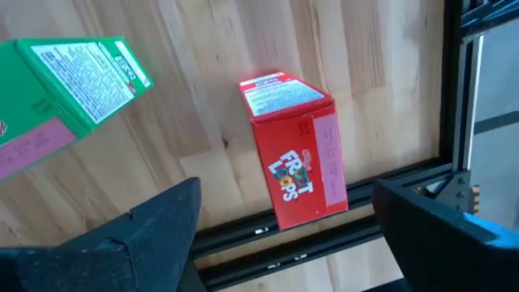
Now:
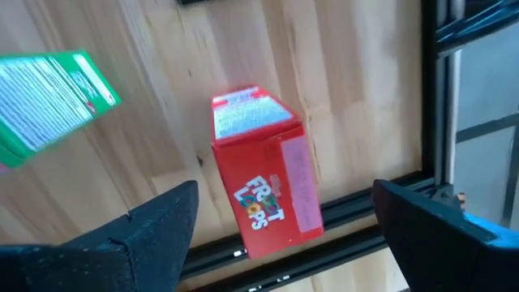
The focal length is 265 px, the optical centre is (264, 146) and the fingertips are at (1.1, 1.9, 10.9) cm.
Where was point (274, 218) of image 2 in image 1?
[304, 191]
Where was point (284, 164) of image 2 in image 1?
[315, 140]
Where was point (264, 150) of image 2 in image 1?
[298, 126]
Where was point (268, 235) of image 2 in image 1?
[297, 207]
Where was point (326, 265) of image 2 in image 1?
[342, 245]
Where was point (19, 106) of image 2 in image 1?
[82, 85]
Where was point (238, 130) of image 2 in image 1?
[274, 108]
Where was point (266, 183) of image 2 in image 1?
[298, 158]
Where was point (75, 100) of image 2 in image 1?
[120, 81]
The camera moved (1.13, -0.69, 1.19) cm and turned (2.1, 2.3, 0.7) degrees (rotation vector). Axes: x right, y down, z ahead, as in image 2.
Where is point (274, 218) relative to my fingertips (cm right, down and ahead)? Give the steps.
Match in image 1: (304, 191)
Lens distortion: small
With the camera's turn undone = (304, 191) rotated by (-2.1, -2.3, -0.7) degrees = (294, 200)
Parallax in x = 294 - 274 = 20 px
Pixels from centre = 294 - 264 = 30 px
Depth = (focal length × move right - pixels from centre × move ahead) / parallax = (265 × 1.13 - 30 × 1.19) / 20 = (299.45 - 35.7) / 20 = 263.75 / 20 = 13.2 cm
Right of the camera = (x - centre x) × depth / focal length = (274 - 264) × 13.2 / 265 = 0.5 cm
Down from the camera = (y - centre y) × depth / focal length = (218 - 146) × 13.2 / 265 = 3.6 cm
From the fingertips = (right, down, depth) - fingertips = (0.5, 3.6, 13.2) - (1.1, 1.9, 10.9) = (-0.6, 1.7, 2.3) cm
Would the fingertips close on that exact spot? no
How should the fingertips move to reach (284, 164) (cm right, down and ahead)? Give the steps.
Match in image 1: (315, 140)
Lens distortion: small
With the camera's turn undone = (315, 140) rotated by (-2.1, -2.3, -0.7) degrees = (304, 149)
Parallax in x = 304 - 284 = 20 px
Pixels from centre = 304 - 264 = 40 px
Depth = (focal length × move right - pixels from centre × move ahead) / parallax = (265 × 1.13 - 40 × 1.19) / 20 = (299.45 - 47.6) / 20 = 251.85 / 20 = 12.6 cm
Right of the camera = (x - centre x) × depth / focal length = (284 - 264) × 12.6 / 265 = 1.0 cm
Down from the camera = (y - centre y) × depth / focal length = (164 - 146) × 12.6 / 265 = 0.9 cm
From the fingertips = (right, down, depth) - fingertips = (1.0, 0.9, 12.6) - (1.1, 1.9, 10.9) = (-0.1, -1.0, 1.7) cm
Would the fingertips close on that exact spot? no
